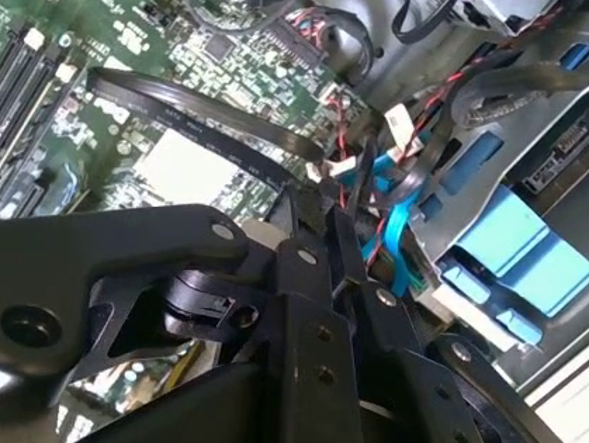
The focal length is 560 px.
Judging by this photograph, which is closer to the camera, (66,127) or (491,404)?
(491,404)

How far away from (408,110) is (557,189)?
0.304 ft

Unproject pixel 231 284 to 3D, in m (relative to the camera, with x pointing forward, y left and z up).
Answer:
(0.104, 0.012, -0.012)

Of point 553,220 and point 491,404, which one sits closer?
point 491,404

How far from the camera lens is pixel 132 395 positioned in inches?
14.94

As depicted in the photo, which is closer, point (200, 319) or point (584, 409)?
point (200, 319)

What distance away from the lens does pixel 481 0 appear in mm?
228

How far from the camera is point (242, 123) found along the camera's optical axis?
0.188m

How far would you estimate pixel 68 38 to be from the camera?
0.293 metres

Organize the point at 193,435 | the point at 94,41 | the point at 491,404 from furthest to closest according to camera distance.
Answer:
1. the point at 94,41
2. the point at 491,404
3. the point at 193,435

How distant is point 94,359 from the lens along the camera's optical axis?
0.290 ft

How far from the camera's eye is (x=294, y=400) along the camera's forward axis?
7.4cm

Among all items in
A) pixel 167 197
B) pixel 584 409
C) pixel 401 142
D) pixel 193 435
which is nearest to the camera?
pixel 193 435

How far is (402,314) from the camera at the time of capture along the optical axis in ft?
0.389

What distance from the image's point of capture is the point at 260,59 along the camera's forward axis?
0.307 m

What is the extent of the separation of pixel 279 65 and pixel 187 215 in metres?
0.215

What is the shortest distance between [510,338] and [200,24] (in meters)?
0.217

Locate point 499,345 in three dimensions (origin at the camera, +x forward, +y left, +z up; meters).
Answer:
(0.222, -0.083, -0.050)

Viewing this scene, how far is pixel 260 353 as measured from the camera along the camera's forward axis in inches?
3.59

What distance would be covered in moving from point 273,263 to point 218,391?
0.129 feet

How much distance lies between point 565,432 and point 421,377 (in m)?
0.440

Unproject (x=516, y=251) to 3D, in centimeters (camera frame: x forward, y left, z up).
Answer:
(20.5, -8.2, -1.1)

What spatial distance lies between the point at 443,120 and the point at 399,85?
11.5 centimetres
